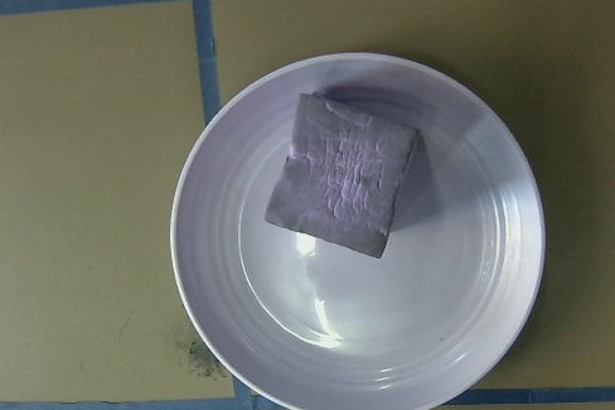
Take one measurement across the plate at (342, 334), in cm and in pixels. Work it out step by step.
True size ≈ 19.9 cm
Opposite edges: (170, 237), (543, 237)
Size in the image = 543 - 170 = 373 px
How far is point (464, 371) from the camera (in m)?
0.33
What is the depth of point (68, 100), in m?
0.33
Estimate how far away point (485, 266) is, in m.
0.33
